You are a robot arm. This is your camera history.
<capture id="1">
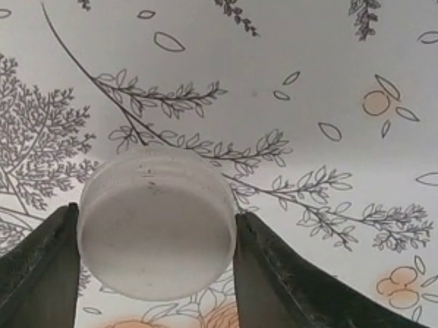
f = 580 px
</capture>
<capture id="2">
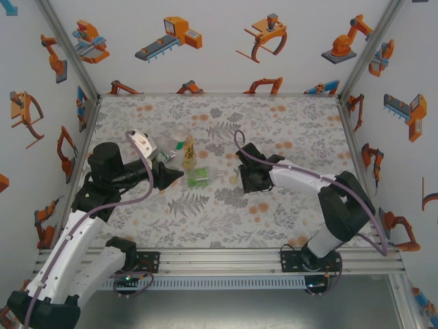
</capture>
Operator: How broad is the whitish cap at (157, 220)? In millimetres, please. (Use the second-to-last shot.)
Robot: 36 mm
